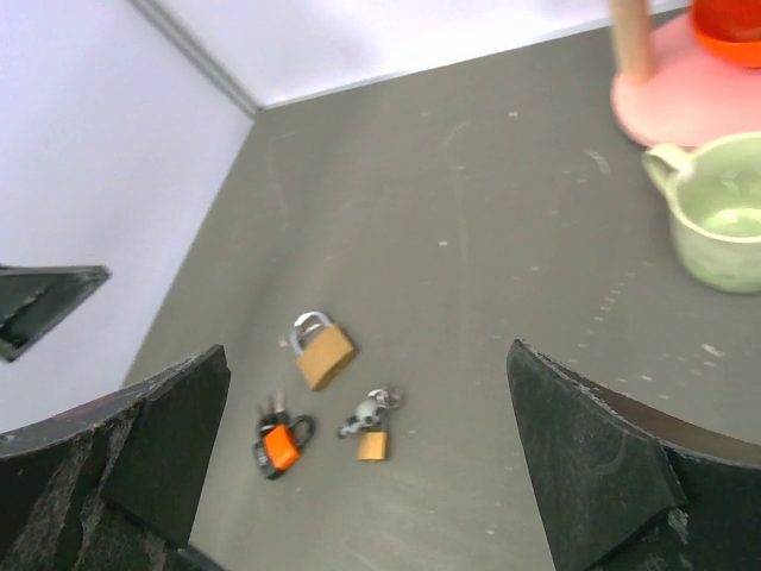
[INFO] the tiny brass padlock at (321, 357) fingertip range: 39 centimeters.
